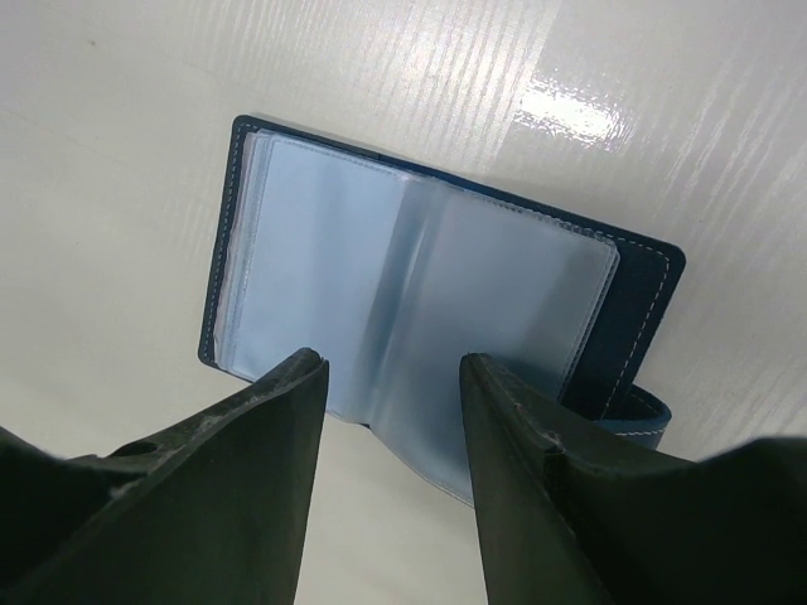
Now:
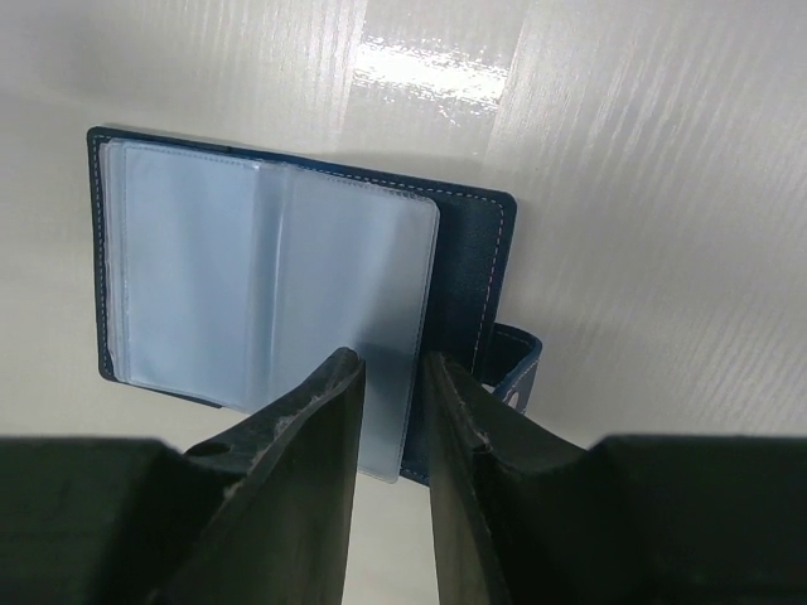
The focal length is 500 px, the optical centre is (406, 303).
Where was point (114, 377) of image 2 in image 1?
[214, 363]
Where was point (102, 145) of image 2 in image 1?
[249, 134]
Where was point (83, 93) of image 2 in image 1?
[236, 82]
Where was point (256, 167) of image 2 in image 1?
[405, 177]
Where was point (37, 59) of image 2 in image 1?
[198, 44]
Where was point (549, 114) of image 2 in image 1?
[725, 167]
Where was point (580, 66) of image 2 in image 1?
[772, 121]
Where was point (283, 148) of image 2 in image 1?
[431, 163]
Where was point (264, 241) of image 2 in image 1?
[401, 255]
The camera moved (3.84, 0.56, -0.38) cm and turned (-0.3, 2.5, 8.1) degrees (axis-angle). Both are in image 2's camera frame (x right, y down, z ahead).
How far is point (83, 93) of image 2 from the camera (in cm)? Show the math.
Same point in image 1: (236, 82)
Lens distortion: small
With the camera's turn undone = (236, 82) rotated by (0.3, -2.5, -8.1) degrees = (180, 103)
Disparity in x = 180 - 83 = 97 px
Pixels from centre = 180 - 406 = -226 px
Depth = (focal length * move right - pixels from centre * move ahead) / disparity = (500 * 3.84 - (-226) * (-0.38)) / 97 = (1920 - 85.88) / 97 = 1834.12 / 97 = 18.9 cm
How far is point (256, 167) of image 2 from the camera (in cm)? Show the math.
Same point in image 1: (405, 177)
Lens distortion: small
With the camera's turn undone = (405, 177) rotated by (0.3, -2.5, -8.1) degrees = (365, 177)
Disparity in x = 365 - 256 = 109 px
Pixels from centre = 365 - 406 = -41 px
Depth = (focal length * move right - pixels from centre * move ahead) / disparity = (500 * 3.84 - (-41) * (-0.38)) / 109 = (1920 - 15.58) / 109 = 1904.42 / 109 = 17.5 cm
